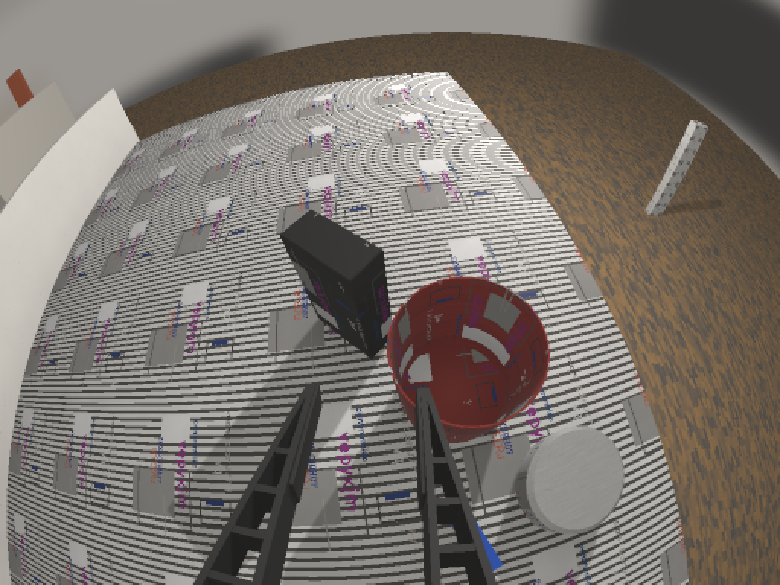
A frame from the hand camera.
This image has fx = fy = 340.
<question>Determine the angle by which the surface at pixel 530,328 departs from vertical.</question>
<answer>3°</answer>
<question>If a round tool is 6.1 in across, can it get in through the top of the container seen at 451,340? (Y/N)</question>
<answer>N</answer>
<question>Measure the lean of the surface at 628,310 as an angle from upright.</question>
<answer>90°</answer>
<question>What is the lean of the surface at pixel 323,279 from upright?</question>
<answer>0°</answer>
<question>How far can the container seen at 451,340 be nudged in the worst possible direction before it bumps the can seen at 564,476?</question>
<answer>1.4 in</answer>
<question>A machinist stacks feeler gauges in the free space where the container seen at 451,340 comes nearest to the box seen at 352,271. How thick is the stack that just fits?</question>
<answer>1.0 in</answer>
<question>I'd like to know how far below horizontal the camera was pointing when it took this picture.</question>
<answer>56°</answer>
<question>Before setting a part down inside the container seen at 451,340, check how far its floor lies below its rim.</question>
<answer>3.7 in</answer>
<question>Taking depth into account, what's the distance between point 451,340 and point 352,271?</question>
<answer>5.1 in</answer>
